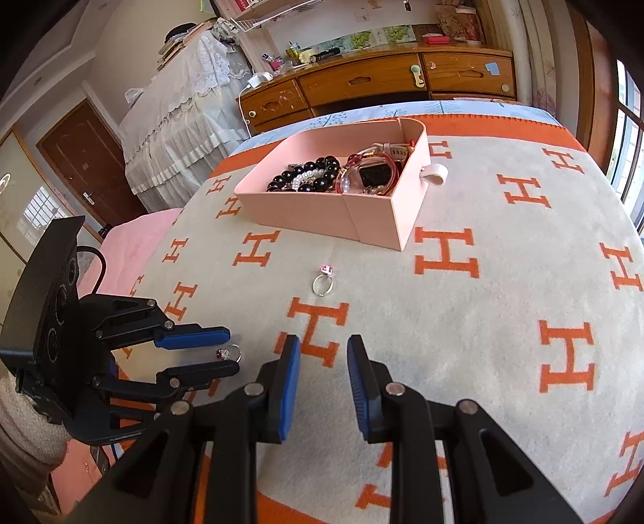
Okay, the surface at 196,145 versus the surface at 372,263: which one's closer to the camera?
[A] the surface at 196,145
[B] the surface at 372,263
B
How far into the scene is the surface at 393,227, counting from the camera?
[A] 7.7 cm
[B] 15.6 cm
[C] 3.8 cm
[D] 31.6 cm
B
Quick one: depth of the surface at 350,187?
[A] 13.7 cm
[B] 22.8 cm
[C] 38.1 cm
[D] 63.5 cm
B
Estimate the distance that separates the surface at 393,227 and the surface at 242,102.
[A] 117.0 cm
[B] 61.1 cm
A
